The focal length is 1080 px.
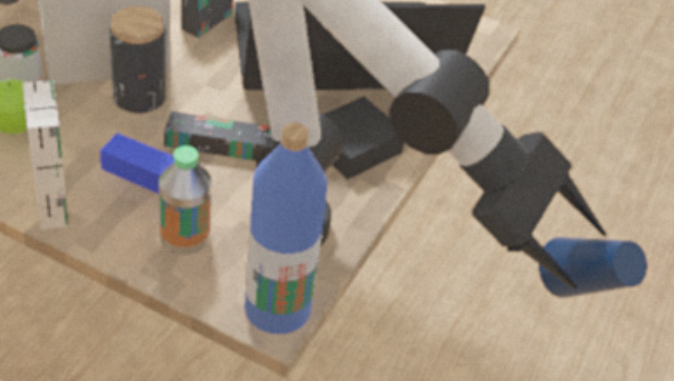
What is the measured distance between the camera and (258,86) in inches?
67.51

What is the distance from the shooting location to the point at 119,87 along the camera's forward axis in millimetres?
1625

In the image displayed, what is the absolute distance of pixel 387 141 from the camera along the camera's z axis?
1606 mm

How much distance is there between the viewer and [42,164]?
1.388 metres

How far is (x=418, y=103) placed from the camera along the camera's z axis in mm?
1147

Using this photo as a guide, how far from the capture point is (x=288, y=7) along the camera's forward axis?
1.258 metres

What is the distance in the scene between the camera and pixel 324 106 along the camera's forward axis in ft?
5.627

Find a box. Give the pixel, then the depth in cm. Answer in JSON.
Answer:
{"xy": [46, 153], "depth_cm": 137.7}

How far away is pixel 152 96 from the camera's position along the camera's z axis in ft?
5.371

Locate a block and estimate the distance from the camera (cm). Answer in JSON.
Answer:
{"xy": [134, 160], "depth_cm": 153.0}
